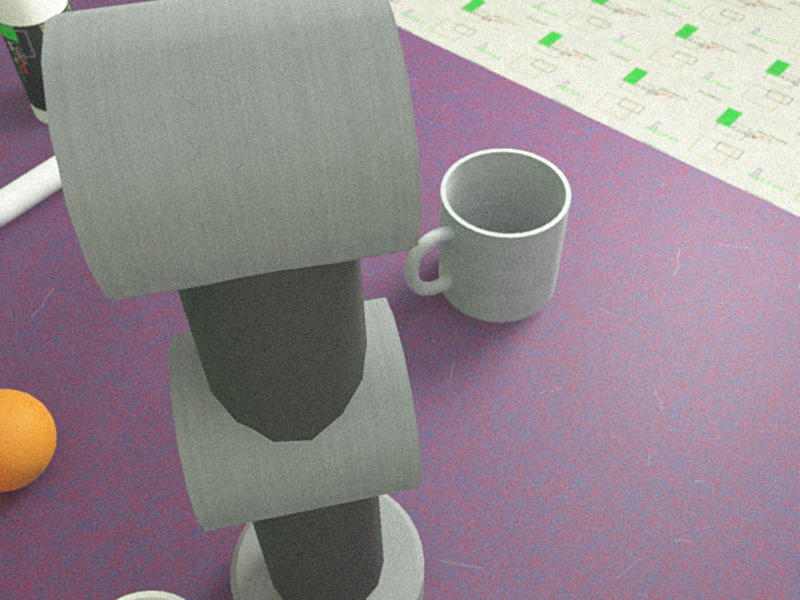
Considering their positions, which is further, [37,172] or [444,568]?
[37,172]

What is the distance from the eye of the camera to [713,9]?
2510mm

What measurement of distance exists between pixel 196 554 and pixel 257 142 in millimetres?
380

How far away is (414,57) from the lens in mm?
870

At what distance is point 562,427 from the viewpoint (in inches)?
23.25

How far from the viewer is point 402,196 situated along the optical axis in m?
0.239

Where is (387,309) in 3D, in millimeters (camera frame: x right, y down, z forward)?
(-5, 4, 362)

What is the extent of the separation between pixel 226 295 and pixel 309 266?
28 millimetres

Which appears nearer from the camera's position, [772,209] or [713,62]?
[772,209]

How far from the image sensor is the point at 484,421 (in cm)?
59.5

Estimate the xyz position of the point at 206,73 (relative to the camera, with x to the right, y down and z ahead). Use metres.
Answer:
(-0.049, -0.058, 0.223)

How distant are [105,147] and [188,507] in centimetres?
38.4

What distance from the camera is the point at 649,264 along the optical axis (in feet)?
2.247

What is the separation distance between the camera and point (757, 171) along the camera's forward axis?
81.18 inches

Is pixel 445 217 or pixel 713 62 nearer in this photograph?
pixel 445 217

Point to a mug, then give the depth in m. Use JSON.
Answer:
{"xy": [495, 260], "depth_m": 0.600}

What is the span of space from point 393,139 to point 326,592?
294mm

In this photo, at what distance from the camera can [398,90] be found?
227 mm
